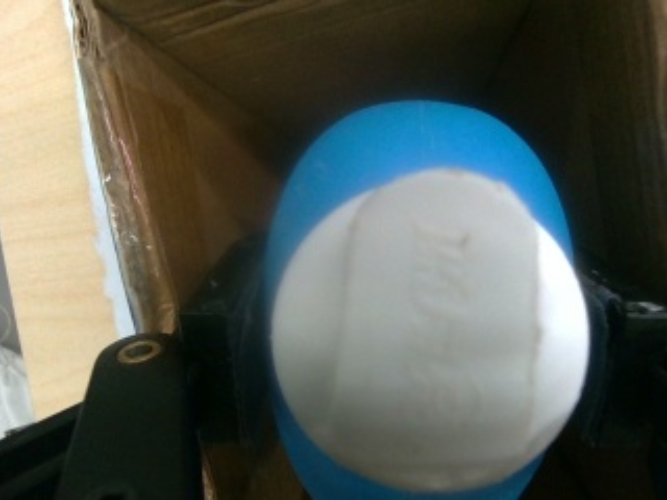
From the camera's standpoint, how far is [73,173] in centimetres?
29.2

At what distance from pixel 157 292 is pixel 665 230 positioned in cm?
9.6

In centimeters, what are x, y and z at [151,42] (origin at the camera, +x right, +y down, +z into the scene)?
(-3.2, -3.7, 8.1)

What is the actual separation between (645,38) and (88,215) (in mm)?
299

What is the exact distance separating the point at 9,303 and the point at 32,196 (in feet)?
3.233

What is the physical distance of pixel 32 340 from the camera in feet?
1.002

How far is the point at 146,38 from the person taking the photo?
80mm

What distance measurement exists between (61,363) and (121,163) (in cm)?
26.7

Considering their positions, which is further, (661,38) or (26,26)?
(26,26)

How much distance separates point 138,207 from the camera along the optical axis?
8.9 cm

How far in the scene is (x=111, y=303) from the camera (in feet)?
0.948

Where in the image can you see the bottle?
(428, 344)

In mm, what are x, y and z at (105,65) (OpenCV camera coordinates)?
(-42, -34, 85)

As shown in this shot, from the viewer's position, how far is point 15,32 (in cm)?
29.8

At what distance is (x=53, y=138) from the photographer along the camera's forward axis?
0.966 feet

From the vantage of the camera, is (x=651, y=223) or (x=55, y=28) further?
(x=55, y=28)

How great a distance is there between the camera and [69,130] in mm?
291
